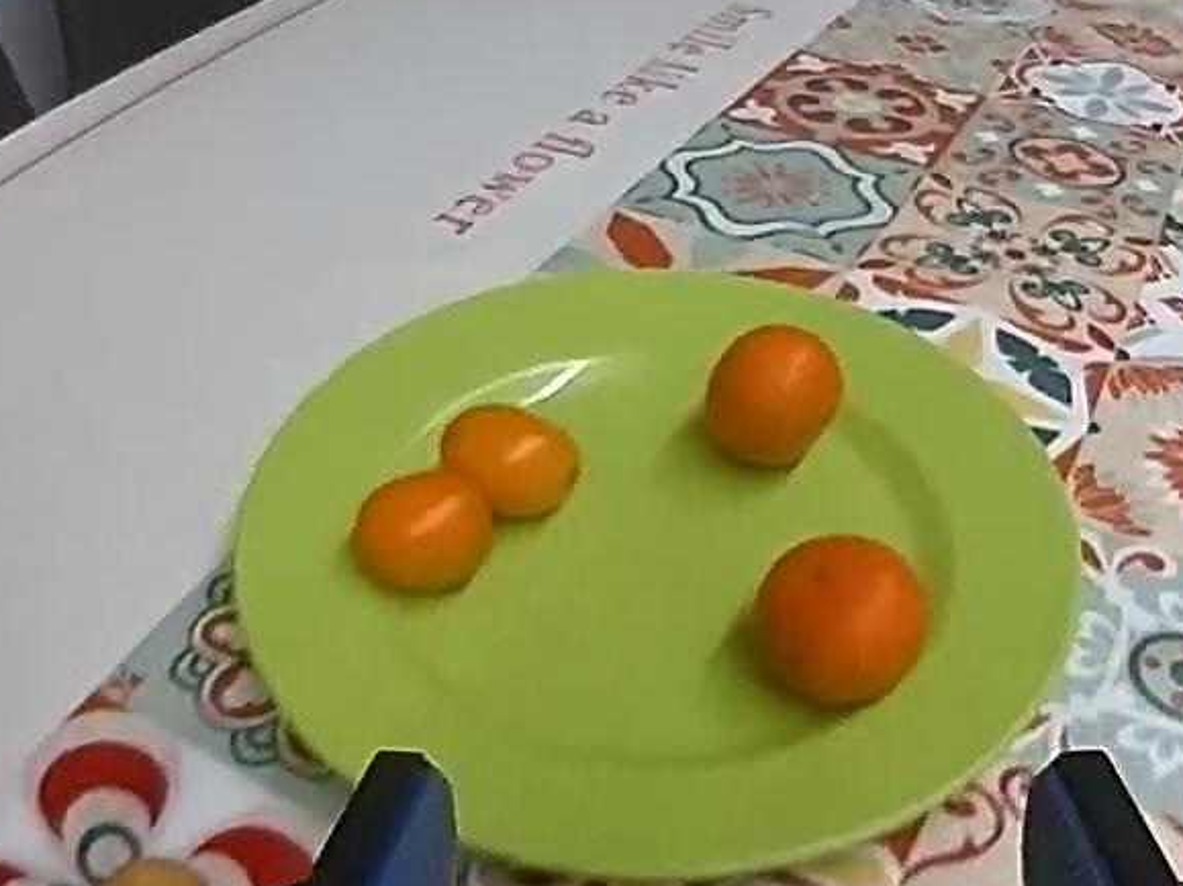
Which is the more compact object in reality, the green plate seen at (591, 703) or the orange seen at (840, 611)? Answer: orange
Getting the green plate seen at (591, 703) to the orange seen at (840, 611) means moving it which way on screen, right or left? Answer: right
